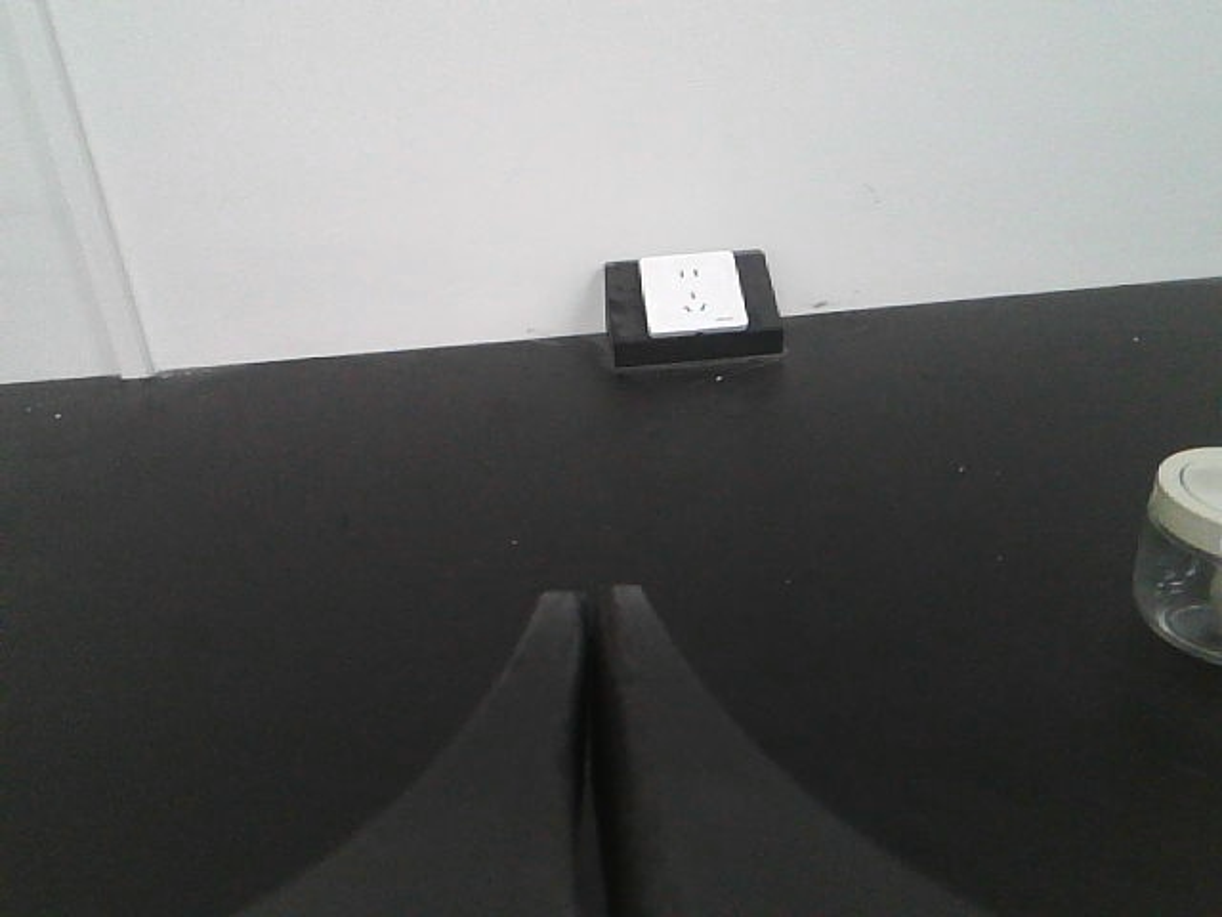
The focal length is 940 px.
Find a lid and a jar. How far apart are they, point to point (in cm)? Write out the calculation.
Lid: pixel (1186, 501), depth ≈ 41.5 cm
Jar: pixel (1177, 574), depth ≈ 42.7 cm
Gap in the image plane ≈ 3.4 cm
Depth gap = 42.7 − 41.5 = 1.2 cm
Straight-line distance = √(gap in the image plane² + depth gap²) = √(3.4² + 1.2²) = 3.6 cm
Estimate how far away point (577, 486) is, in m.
0.629
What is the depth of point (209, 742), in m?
0.439
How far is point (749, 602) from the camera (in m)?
0.506
